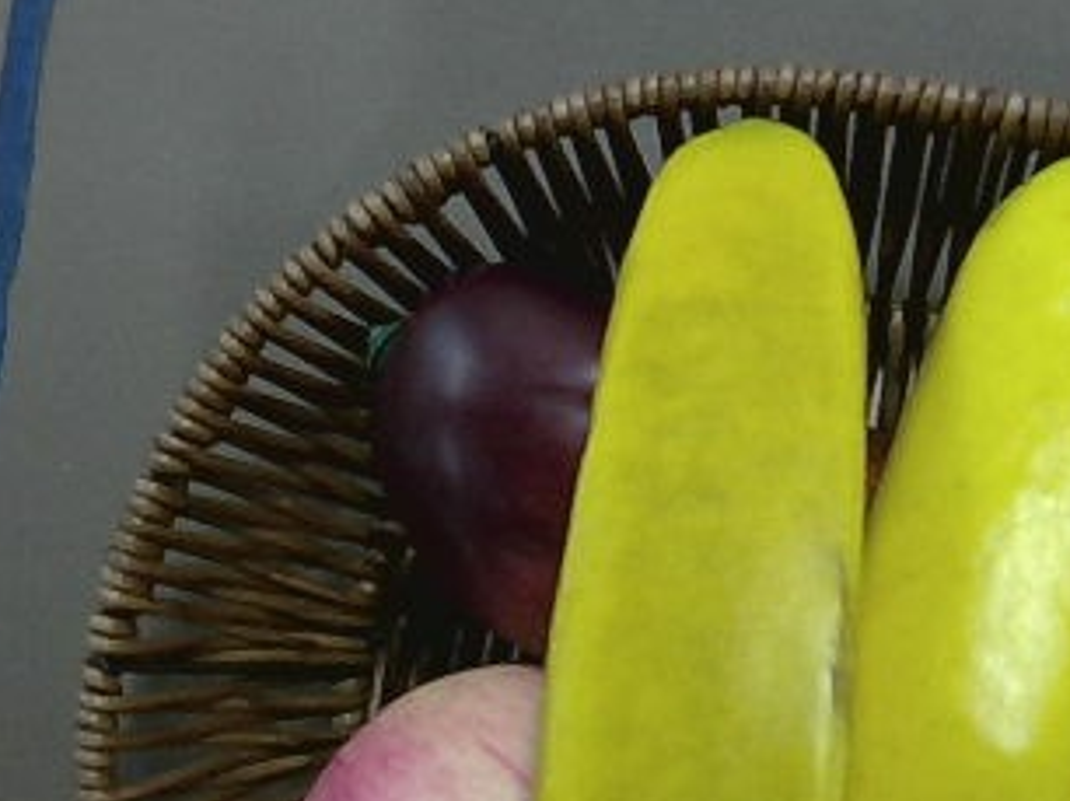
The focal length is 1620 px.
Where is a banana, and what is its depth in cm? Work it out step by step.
Location: (690, 736)
Endpoints: (550, 661), (840, 680)
Size in the image = √((840 - 550)² + (680 - 661)²) = 291 px
Real size ≈ 3.6 cm
Depth = focal length · real size / size in the image = 1620 · 3.6 / 291 = 20.0 cm
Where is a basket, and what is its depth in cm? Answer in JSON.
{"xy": [264, 613], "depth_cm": 29.2}
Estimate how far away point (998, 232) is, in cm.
24.4
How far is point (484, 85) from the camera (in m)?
0.317
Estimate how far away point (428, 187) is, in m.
0.270
